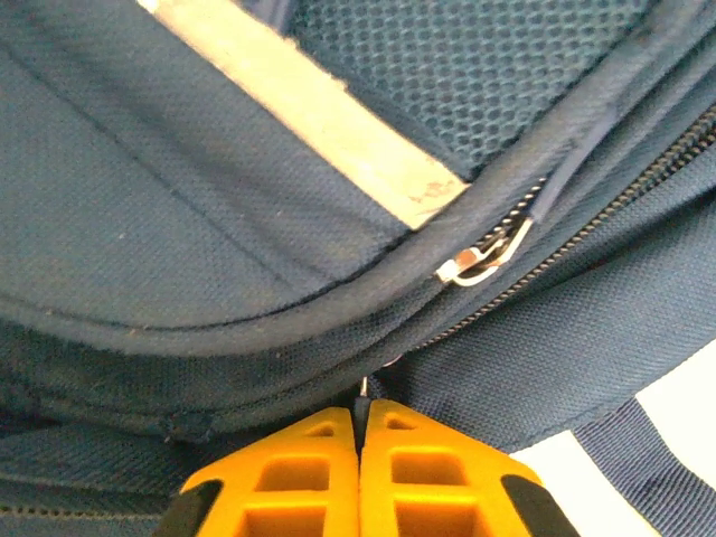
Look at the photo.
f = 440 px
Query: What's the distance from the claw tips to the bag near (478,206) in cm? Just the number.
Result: 5.6
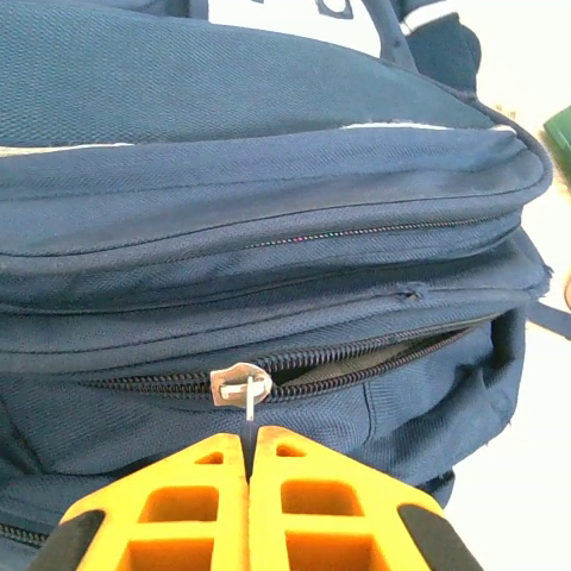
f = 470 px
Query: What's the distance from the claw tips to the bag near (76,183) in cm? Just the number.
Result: 7.6
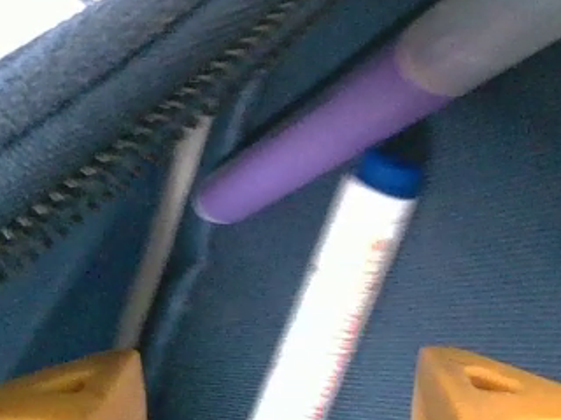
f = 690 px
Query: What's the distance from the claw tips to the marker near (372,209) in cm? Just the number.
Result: 5.8
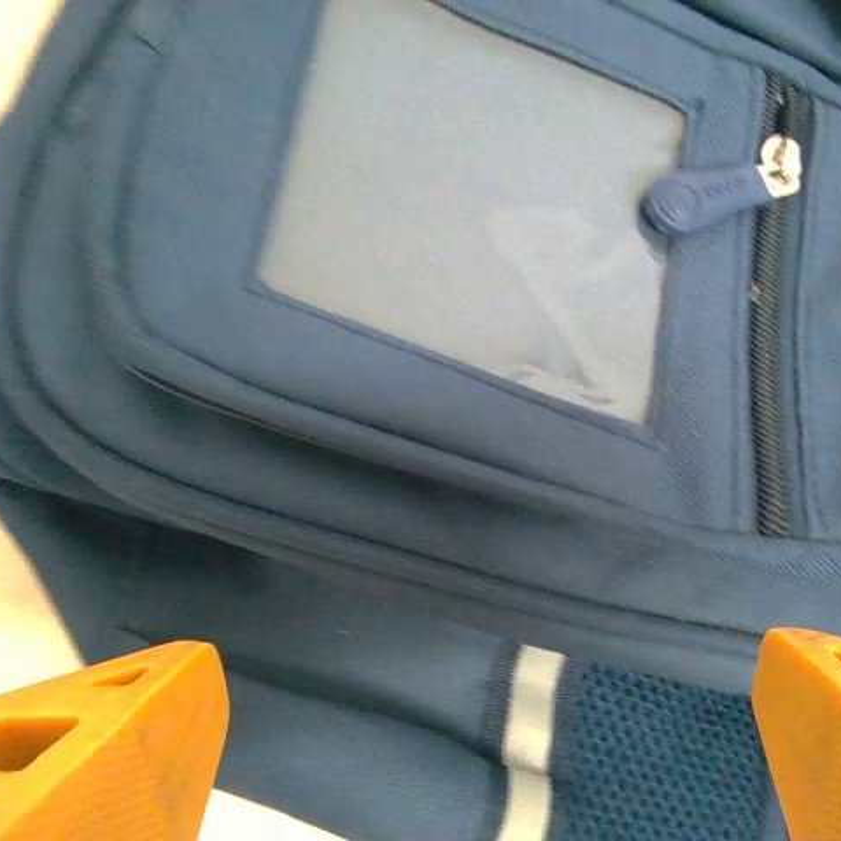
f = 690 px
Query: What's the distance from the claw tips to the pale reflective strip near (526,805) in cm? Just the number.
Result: 9.1
